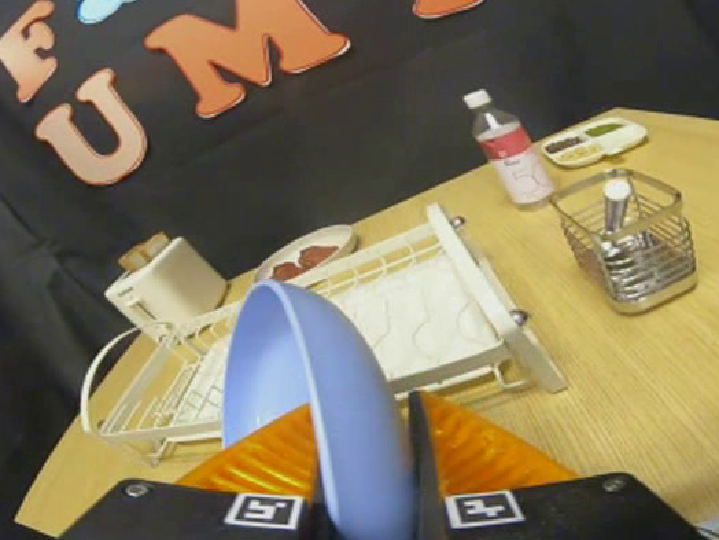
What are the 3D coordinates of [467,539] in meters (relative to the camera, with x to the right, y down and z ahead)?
(0.017, 0.042, 0.073)

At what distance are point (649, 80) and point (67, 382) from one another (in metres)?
1.28

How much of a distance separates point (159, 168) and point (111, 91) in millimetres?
178

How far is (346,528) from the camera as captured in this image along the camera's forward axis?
0.297ft

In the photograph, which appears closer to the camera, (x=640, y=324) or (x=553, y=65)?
(x=640, y=324)

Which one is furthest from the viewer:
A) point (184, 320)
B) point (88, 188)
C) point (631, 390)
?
point (88, 188)

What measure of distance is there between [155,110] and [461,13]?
1.779 feet

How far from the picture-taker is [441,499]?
3.42 inches

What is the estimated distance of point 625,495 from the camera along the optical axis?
0.08 metres

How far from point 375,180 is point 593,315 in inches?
22.34

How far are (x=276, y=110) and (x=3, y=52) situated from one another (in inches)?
24.07

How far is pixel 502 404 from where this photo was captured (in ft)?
1.07

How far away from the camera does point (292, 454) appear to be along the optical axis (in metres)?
0.11

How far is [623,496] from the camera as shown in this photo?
0.256 feet

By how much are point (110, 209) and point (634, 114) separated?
0.94 metres

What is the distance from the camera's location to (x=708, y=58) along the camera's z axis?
735mm

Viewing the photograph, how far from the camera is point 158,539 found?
7.1 cm

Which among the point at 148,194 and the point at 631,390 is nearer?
the point at 631,390

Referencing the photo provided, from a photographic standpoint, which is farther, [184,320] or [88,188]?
[88,188]

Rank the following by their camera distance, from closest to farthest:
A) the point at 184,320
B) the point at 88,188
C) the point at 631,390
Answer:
the point at 631,390 < the point at 184,320 < the point at 88,188

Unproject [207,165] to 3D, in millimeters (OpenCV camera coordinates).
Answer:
(-256, -180, 867)

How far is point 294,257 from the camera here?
82.5 cm

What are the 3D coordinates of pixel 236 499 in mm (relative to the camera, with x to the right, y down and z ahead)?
(-21, 40, 85)
